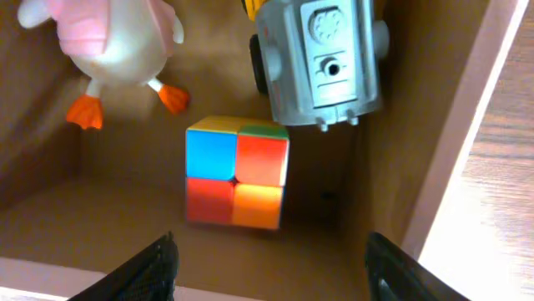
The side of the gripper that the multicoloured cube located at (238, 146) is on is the left.
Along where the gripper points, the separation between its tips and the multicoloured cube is 4.8 centimeters.
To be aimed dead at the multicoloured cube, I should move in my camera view up.
